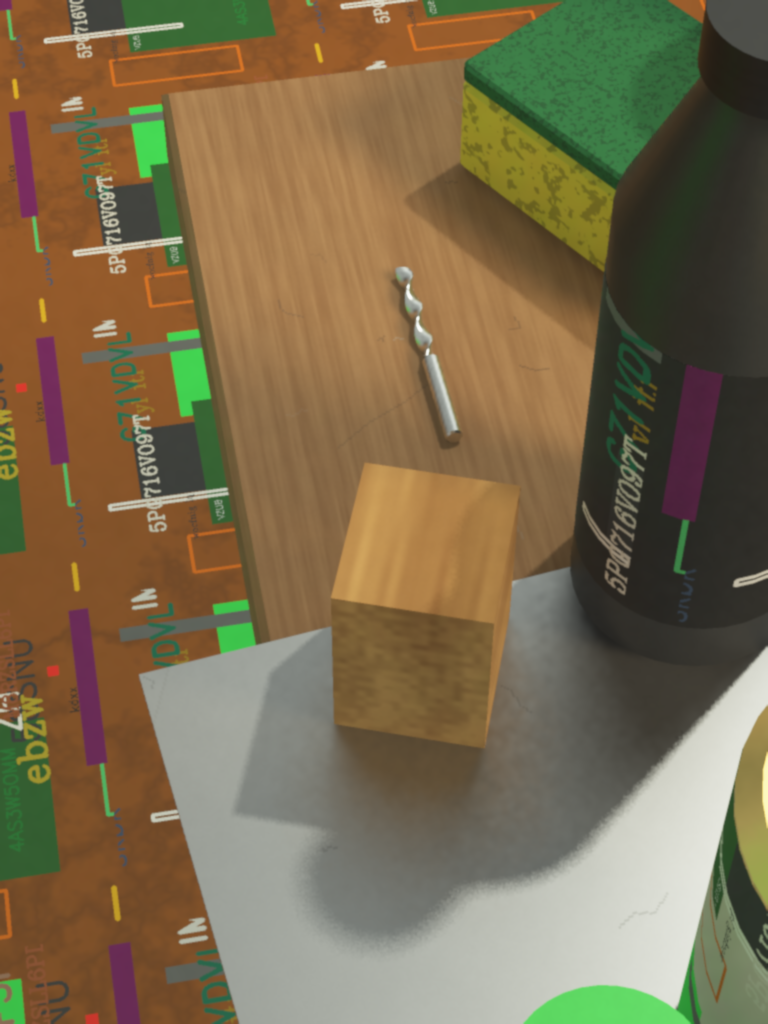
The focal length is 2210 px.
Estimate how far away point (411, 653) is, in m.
0.47
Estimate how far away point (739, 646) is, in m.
0.50
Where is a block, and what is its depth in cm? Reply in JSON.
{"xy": [423, 604], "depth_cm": 45.6}
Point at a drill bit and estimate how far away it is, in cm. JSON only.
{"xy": [430, 360], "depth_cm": 55.9}
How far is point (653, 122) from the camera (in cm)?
56.6
